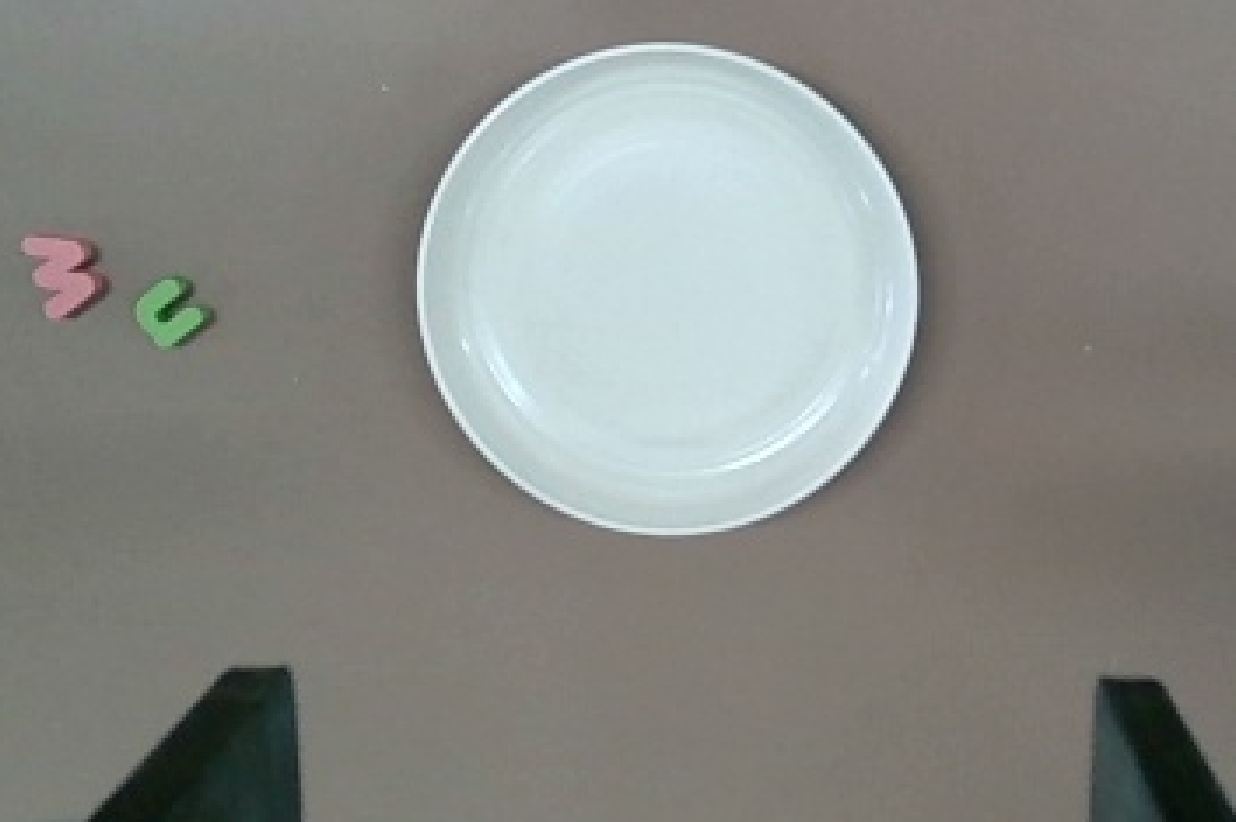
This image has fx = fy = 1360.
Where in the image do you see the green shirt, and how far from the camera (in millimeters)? I'd need a view that shows the green shirt, and this one doesn't.
